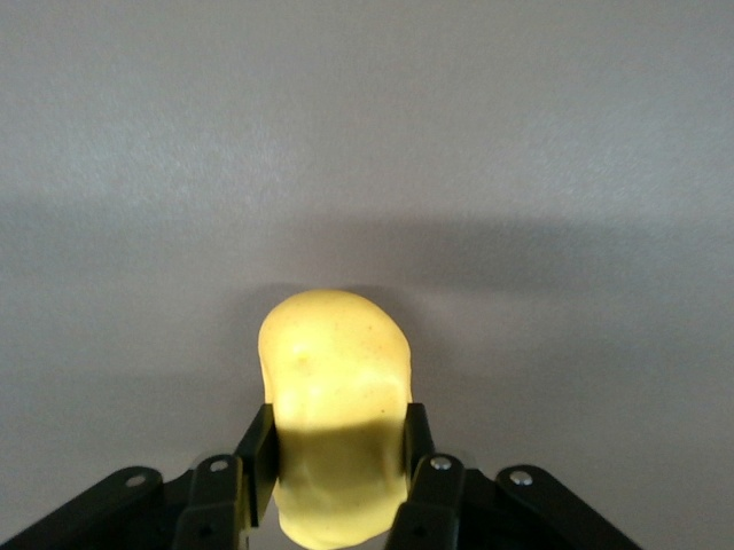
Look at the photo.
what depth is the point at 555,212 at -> around 0.171 m
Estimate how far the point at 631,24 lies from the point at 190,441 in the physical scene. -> around 0.233 m
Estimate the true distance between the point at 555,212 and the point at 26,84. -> around 0.201 m
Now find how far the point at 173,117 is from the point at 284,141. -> around 0.041 m
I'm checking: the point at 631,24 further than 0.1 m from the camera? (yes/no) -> yes
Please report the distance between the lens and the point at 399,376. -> around 0.151 m
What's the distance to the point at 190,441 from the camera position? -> around 0.179 m
